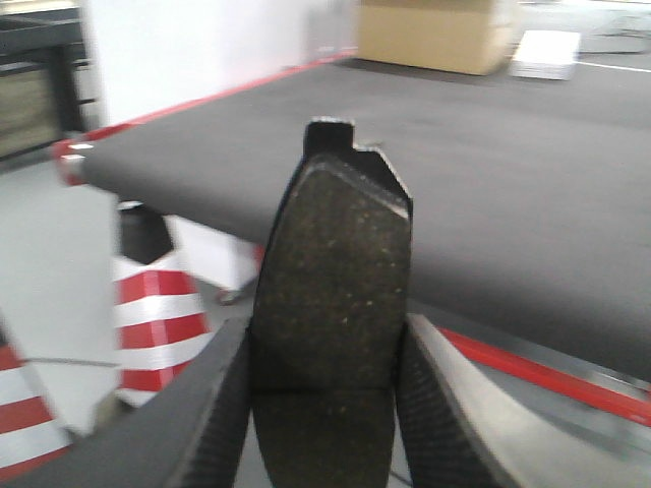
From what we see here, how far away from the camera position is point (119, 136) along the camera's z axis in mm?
1035

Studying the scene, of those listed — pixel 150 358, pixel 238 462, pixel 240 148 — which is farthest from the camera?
pixel 150 358

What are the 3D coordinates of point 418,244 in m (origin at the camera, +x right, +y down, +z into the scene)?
(0.109, 0.019, 0.575)

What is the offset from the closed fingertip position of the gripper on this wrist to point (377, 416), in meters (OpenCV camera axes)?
(0.013, 0.015, 0.000)

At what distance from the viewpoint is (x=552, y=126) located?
1.084 metres

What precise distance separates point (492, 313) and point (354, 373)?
1.751ft

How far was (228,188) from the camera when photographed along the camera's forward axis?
0.837 m

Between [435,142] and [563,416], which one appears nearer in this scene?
[435,142]

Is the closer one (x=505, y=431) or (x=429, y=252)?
(x=505, y=431)

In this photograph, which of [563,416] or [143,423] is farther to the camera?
[563,416]

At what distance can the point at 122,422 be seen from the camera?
73 millimetres

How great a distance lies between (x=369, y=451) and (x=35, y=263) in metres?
2.290

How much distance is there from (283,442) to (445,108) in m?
1.166

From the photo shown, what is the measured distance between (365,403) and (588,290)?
55.5 cm

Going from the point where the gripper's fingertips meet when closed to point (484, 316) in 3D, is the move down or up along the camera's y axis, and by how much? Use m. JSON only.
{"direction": "down", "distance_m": 0.079}

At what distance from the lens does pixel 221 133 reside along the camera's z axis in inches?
41.33

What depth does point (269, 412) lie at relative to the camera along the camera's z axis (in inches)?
4.70

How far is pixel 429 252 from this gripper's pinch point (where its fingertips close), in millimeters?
562

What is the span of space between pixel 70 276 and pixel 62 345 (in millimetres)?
422

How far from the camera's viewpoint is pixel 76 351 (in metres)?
1.644

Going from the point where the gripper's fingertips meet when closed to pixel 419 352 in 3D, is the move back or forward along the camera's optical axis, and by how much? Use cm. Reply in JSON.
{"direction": "back", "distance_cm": 1.8}

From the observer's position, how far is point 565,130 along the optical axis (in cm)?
105.8

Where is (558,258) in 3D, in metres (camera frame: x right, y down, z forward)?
(0.298, 0.039, 0.642)

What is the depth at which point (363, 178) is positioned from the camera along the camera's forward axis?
4.63 inches

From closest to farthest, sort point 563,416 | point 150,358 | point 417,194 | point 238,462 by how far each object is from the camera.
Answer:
point 238,462, point 417,194, point 150,358, point 563,416

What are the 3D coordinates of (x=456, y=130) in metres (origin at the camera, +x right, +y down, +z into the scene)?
(0.279, -0.205, 1.060)
